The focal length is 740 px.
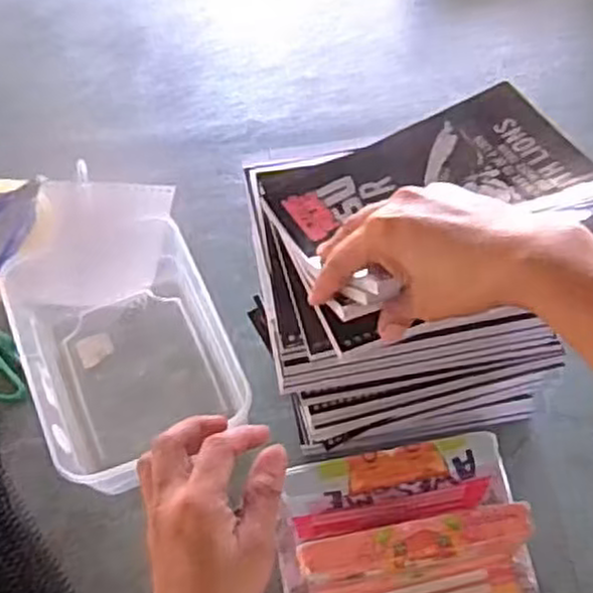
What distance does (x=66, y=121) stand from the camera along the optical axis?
2.910 ft

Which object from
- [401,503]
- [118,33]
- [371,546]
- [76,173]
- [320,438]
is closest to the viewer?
[371,546]

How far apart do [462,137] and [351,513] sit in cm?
26.8

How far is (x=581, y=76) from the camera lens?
86.7cm

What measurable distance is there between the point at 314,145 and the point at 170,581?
56.4 cm

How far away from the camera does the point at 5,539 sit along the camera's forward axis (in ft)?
1.92

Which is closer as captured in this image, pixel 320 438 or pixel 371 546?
pixel 371 546

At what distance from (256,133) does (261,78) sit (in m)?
0.09

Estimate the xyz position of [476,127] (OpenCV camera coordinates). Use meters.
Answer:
(0.124, -0.112, 0.519)

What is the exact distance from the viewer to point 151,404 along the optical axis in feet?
2.14

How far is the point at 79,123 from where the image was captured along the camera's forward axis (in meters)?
0.88

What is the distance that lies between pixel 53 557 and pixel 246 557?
0.28m

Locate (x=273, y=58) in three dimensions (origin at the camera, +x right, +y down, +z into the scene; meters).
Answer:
(-0.022, -0.266, 0.919)

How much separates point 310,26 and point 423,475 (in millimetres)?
644

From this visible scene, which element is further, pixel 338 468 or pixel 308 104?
pixel 308 104

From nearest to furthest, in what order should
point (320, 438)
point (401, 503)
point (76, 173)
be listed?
point (401, 503) < point (320, 438) < point (76, 173)

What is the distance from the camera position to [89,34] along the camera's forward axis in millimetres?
969

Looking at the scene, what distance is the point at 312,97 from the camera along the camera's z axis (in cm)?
87.9

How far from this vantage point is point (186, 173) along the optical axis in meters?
0.82

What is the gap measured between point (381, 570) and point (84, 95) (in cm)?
66.8

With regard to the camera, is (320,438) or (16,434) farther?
(16,434)

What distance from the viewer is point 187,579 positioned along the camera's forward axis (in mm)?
362

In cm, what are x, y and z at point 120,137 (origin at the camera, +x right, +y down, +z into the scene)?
(-18.6, -16.4, 86.2)
